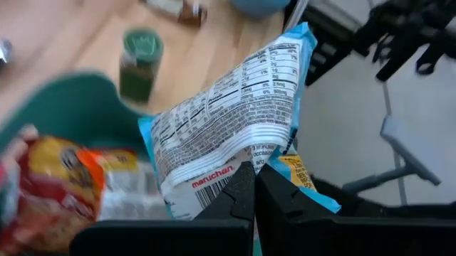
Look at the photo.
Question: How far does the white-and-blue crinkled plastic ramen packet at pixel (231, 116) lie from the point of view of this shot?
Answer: ~12.0cm

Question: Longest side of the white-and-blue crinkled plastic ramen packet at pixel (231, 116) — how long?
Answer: ~10.0cm

